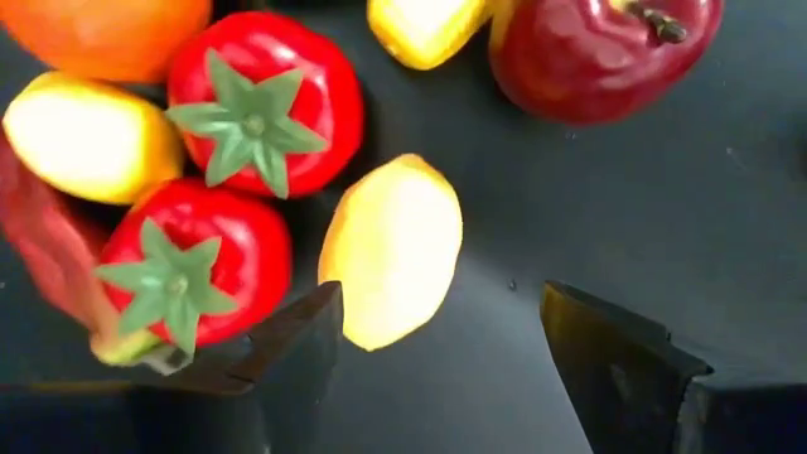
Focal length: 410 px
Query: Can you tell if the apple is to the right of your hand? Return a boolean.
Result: true
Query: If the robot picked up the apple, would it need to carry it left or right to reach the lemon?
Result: left
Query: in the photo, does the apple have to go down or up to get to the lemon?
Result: down
